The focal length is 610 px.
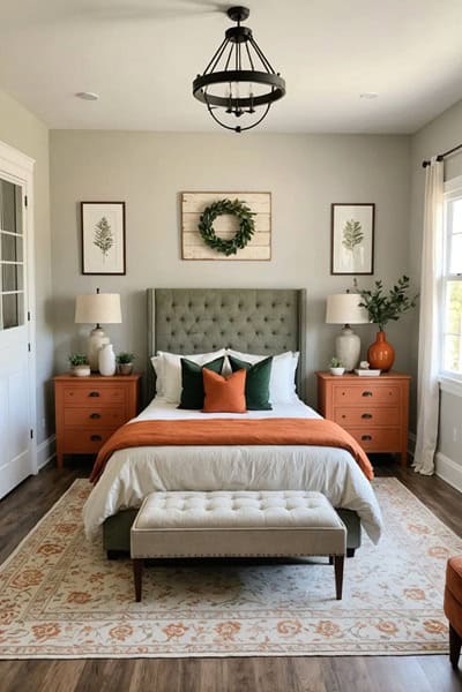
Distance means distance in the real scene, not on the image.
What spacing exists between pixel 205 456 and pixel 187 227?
114 inches

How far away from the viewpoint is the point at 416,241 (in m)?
5.74

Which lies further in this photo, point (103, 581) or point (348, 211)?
point (348, 211)

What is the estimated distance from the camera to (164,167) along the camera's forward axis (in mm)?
5766

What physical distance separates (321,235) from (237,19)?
283 cm

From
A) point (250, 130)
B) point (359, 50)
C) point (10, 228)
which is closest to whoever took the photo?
point (359, 50)

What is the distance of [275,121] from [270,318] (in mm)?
1769

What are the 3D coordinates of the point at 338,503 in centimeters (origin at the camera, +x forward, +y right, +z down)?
(344, 61, 90)

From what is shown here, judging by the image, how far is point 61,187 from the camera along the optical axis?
578 cm

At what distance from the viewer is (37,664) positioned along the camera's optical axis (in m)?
2.52

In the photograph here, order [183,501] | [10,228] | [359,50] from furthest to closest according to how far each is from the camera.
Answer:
[10,228] → [359,50] → [183,501]

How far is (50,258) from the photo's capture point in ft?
19.0

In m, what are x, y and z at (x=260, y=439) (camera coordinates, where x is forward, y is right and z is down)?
(3.59, 0.17, 0.56)

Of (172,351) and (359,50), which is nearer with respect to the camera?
(359,50)

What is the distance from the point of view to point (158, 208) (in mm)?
5793

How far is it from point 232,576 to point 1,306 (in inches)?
103

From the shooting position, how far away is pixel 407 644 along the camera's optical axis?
2670 millimetres

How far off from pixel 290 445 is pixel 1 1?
9.36 ft

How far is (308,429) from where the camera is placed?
3814 mm

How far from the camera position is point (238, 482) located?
11.3 ft

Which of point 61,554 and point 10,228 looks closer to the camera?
point 61,554

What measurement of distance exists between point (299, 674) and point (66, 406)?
349 cm

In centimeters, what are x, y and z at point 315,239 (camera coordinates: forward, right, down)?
(587, 82, -103)
